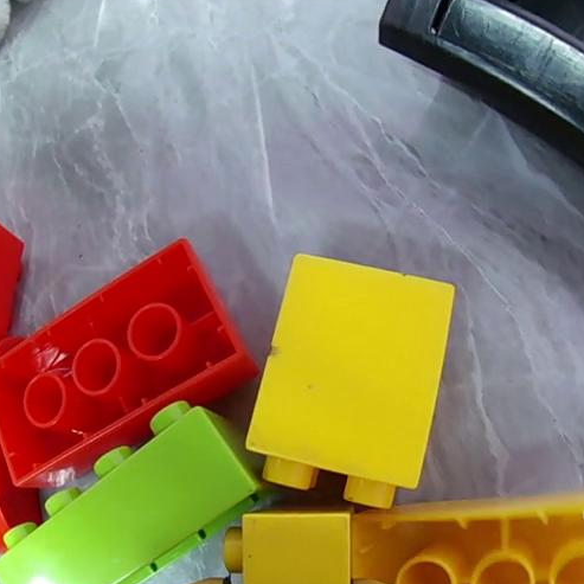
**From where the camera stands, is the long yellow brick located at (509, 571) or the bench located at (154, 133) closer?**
The long yellow brick.

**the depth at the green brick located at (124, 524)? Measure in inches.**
3.5 inches.

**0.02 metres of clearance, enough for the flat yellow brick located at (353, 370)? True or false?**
False.

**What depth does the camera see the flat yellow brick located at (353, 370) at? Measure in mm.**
90 millimetres.

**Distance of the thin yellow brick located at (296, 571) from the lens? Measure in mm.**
81 millimetres.

